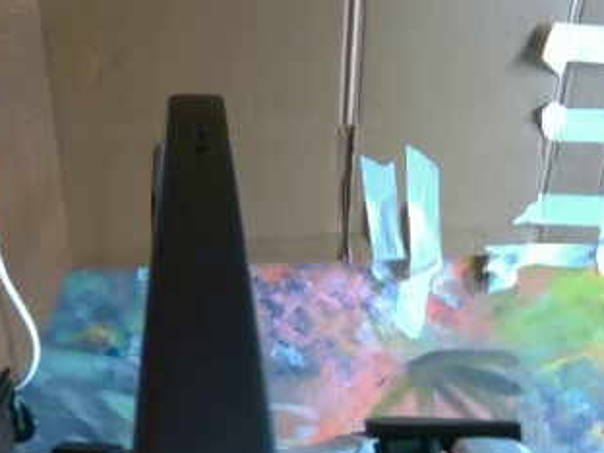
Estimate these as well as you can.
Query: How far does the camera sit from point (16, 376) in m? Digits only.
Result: 0.652
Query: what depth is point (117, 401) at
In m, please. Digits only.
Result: 1.079
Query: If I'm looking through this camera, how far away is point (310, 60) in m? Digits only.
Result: 0.942
